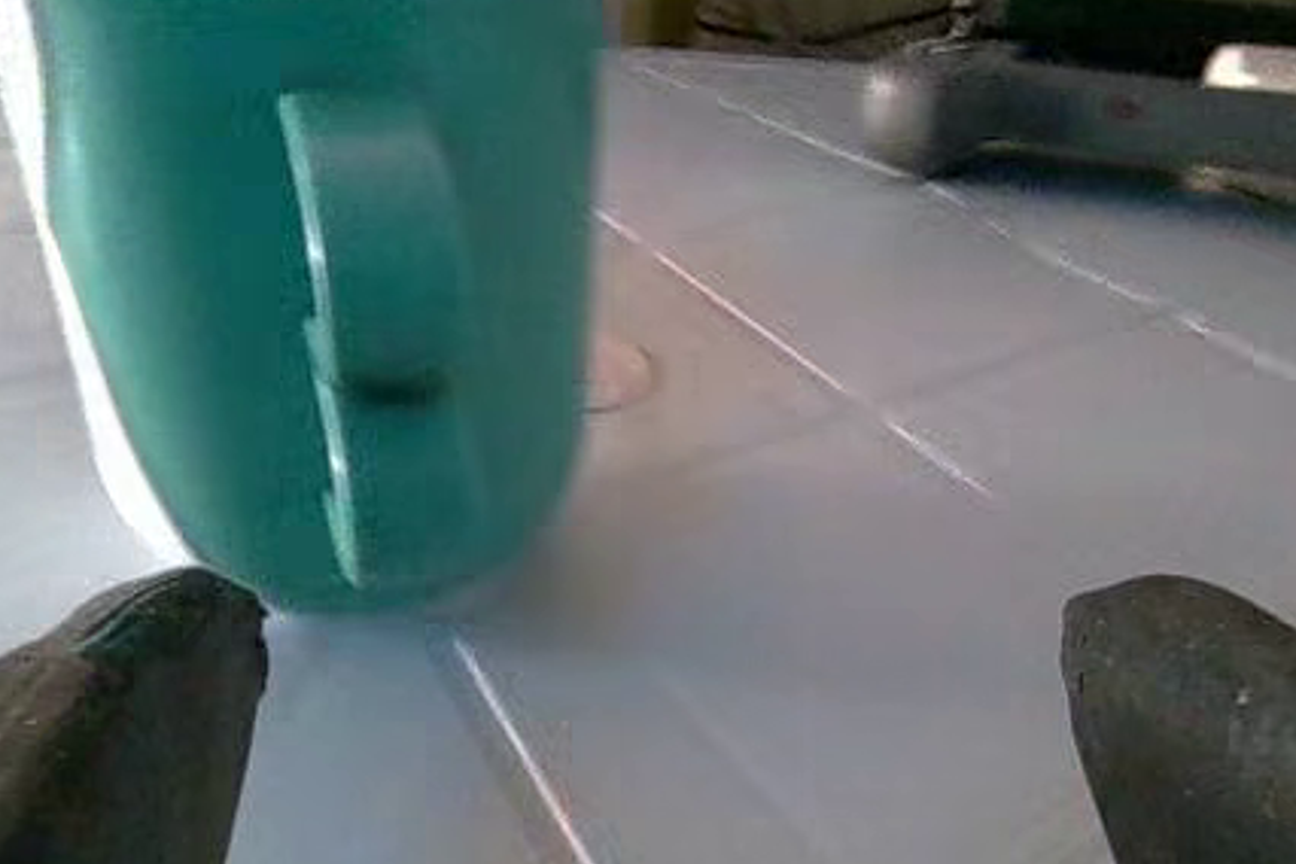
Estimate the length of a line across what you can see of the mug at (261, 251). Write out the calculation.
True size ≈ 6.7 cm
Edge pixels: (45, 240), (592, 268)
Apparent size = √((592 − 45)² + (268 − 240)²) = 548 px
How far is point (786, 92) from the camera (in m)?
0.518
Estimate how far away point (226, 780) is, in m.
0.088
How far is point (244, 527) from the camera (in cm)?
15.7
